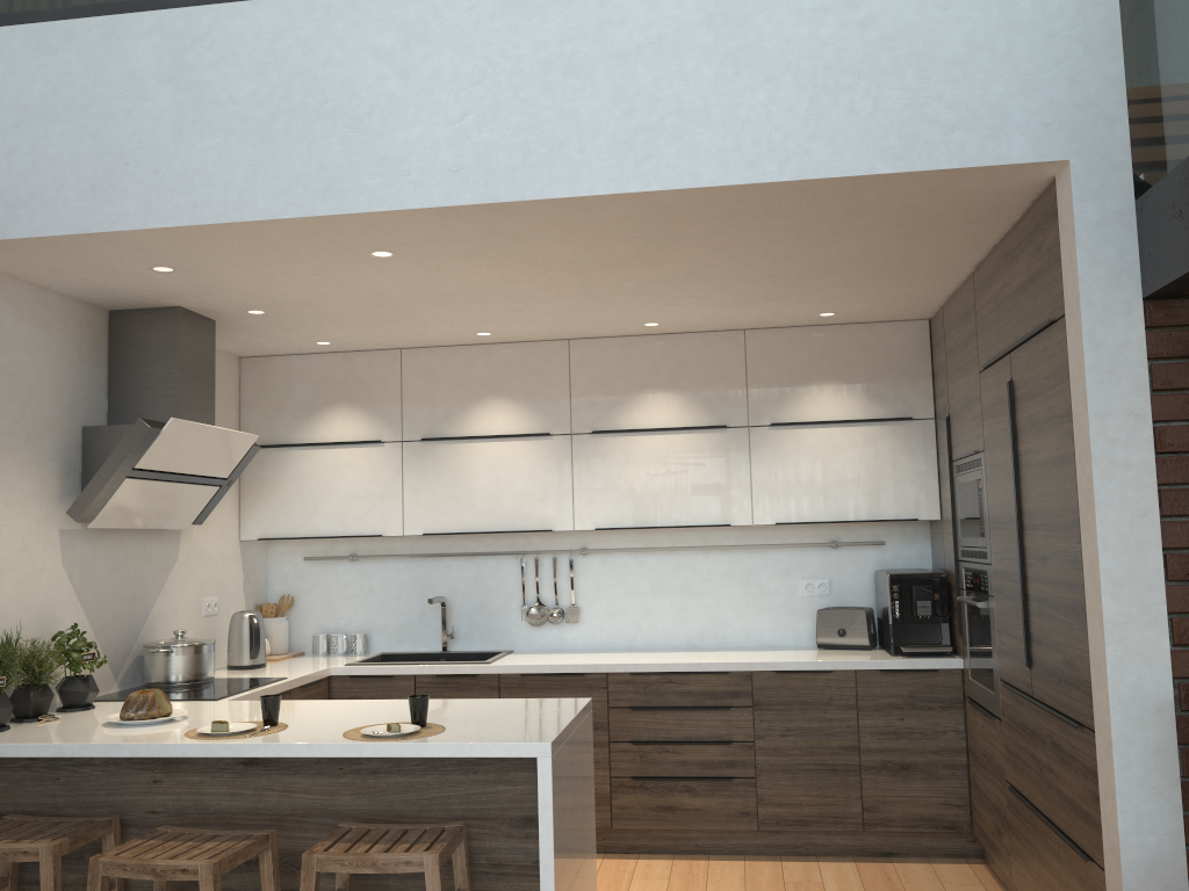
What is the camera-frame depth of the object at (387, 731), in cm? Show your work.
Edge pixels: (359, 733), (422, 728)
Real size across the view ~ 18.5 cm
Size in the image = sqrt((422 - 359)**2 + (733 - 728)**2) = 63 px
Focal length ~ 1030 px
Depth = focal length * real size / size in the image = 1030 * 18.5 / 63 = 302.5 cm
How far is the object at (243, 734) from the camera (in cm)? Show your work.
Edge pixels: (186, 737), (287, 724)
Real size across the view ~ 31.7 cm
Size in the image = sqrt((287 - 186)**2 + (737 - 724)**2) = 102 px
Depth = focal length * real size / size in the image = 1030 * 31.7 / 102 = 320.1 cm
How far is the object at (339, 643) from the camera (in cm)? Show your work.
Edge pixels: (312, 644), (366, 644)
Real size across the view ~ 28.5 cm
Size in the image = 366 - 312 = 54 px
Depth = focal length * real size / size in the image = 1030 * 28.5 / 54 = 543.6 cm
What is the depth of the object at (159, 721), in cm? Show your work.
Edge pixels: (103, 721), (188, 716)
Real size across the view ~ 28.1 cm
Size in the image = sqrt((188 - 103)**2 + (721 - 716)**2) = 85 px
Depth = focal length * real size / size in the image = 1030 * 28.1 / 85 = 340.5 cm
